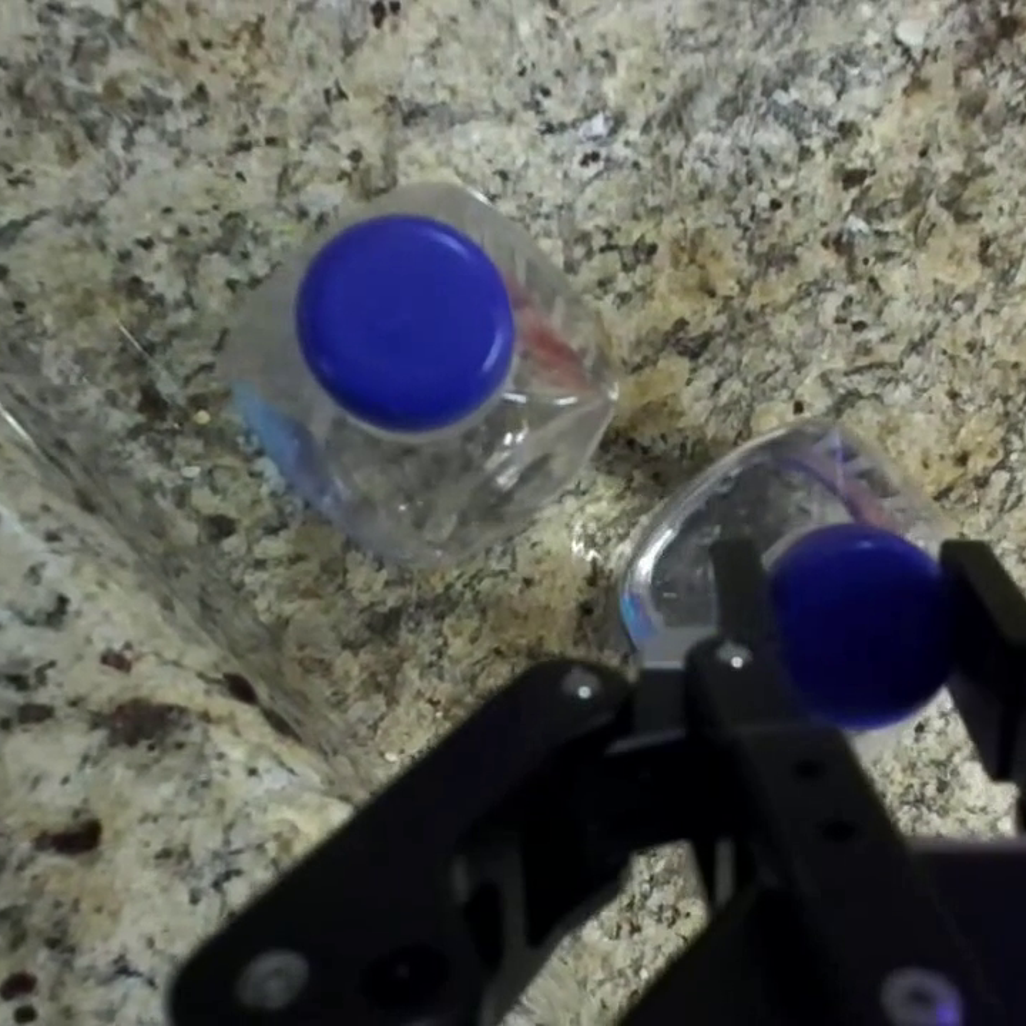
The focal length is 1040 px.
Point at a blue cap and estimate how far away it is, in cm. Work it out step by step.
Location: (406, 325)
Endpoints: (379, 218), (431, 429)
Apparent size = √((431 - 379)² + (429 - 218)²) = 217 px
True size ≈ 3.0 cm
Distance = focal length × true size / apparent size = 1040 × 3.0 / 217 = 14.4 cm
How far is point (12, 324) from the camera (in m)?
0.302
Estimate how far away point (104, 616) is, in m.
0.199
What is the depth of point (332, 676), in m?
0.316
